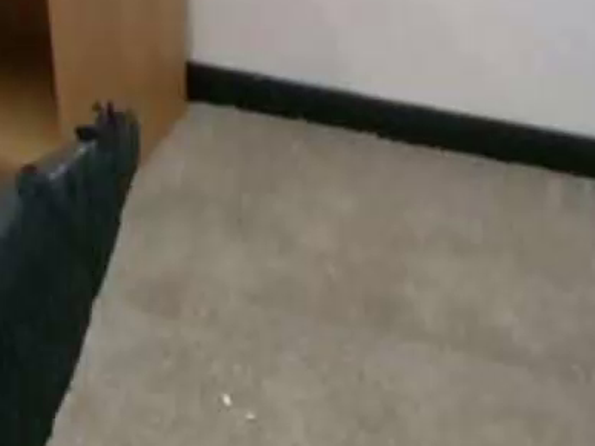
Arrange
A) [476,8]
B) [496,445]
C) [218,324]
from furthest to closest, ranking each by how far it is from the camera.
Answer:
[476,8], [218,324], [496,445]

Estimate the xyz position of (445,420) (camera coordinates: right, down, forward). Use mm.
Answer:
(146, 145, 738)

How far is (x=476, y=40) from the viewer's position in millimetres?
1030

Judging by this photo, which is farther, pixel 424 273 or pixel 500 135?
pixel 500 135

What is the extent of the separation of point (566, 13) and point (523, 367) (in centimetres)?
40.2

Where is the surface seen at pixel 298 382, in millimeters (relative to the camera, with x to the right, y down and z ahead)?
(3, 120, 778)

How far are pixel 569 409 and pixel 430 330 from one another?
0.162m

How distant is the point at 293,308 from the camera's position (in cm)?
85.6

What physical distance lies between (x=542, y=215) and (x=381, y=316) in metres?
0.280

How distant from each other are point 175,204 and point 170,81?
190mm

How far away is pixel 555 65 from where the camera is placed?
1007 mm

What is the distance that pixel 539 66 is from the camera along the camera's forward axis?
1.015m

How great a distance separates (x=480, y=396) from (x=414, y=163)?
0.369 meters

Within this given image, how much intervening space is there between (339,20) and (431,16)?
0.135 meters

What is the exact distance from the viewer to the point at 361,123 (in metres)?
1.125

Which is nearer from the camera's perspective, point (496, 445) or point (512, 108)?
point (496, 445)

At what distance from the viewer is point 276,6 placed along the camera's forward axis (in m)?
1.107

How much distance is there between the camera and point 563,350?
2.637 ft

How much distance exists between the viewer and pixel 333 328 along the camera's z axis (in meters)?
0.831

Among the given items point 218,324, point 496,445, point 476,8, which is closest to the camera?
point 496,445

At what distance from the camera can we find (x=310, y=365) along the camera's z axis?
0.795 meters

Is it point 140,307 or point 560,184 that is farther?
point 560,184

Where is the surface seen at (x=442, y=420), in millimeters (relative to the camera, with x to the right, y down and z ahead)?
(143, 145, 739)
